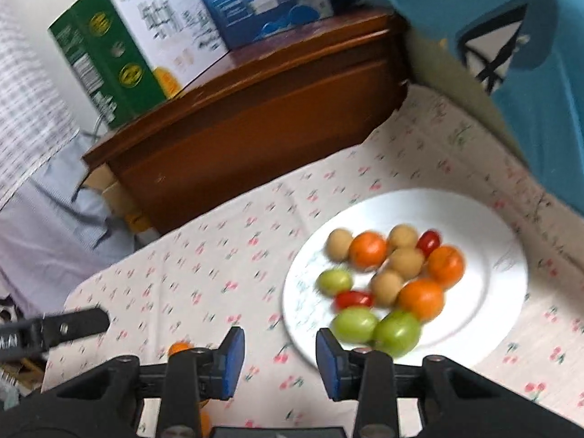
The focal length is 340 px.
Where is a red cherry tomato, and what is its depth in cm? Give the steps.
Position in the image: (345, 300)
Edges: (334, 301), (373, 297)
Apparent size = √((373 - 334)² + (301 - 297)²) = 39 px
Real size ≈ 3.0 cm
Distance from the camera = focal length · real size / apparent size = 340 · 3.0 / 39 = 26.2 cm
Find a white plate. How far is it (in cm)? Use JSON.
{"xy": [484, 306], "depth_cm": 20.7}
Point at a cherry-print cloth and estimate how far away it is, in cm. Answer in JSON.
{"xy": [421, 151], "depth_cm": 33.9}
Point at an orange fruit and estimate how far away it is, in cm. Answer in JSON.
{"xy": [421, 298], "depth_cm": 21.4}
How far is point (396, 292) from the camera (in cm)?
23.6
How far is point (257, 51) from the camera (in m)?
0.416
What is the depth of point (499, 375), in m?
0.176
